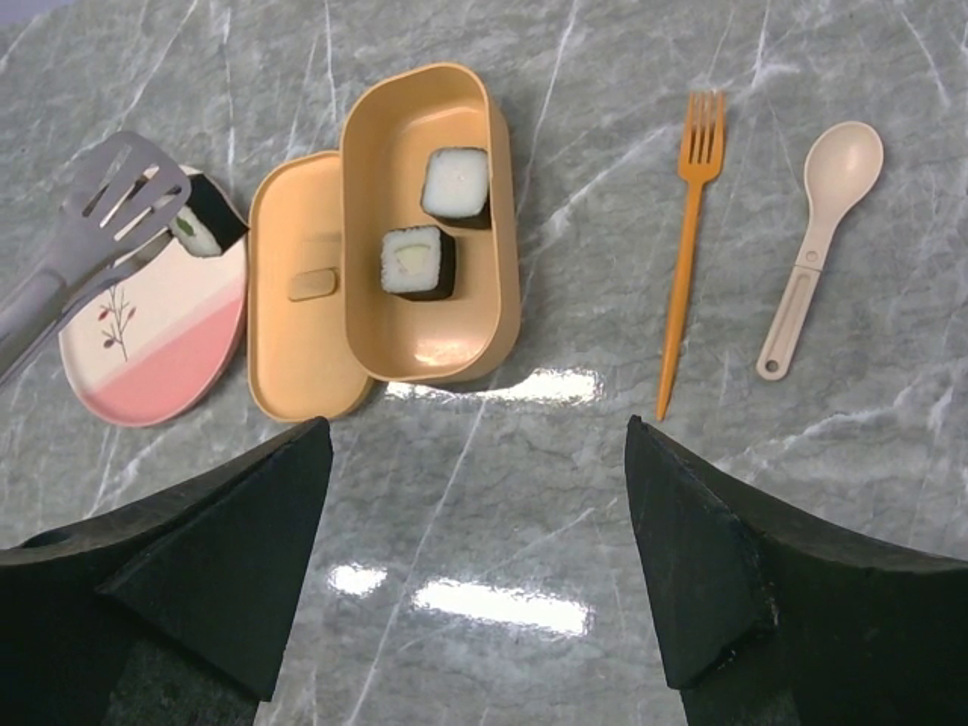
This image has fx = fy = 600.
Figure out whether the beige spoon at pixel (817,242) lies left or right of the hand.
right
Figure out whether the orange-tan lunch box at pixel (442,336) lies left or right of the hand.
left
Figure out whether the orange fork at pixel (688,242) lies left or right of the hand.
right
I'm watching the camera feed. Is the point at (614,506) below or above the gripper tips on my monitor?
below
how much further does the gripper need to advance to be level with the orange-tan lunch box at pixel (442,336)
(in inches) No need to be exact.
7
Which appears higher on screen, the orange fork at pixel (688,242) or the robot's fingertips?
the orange fork at pixel (688,242)
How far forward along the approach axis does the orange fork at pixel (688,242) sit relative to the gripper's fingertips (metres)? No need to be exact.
0.17
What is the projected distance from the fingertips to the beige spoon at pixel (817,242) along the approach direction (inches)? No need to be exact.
6
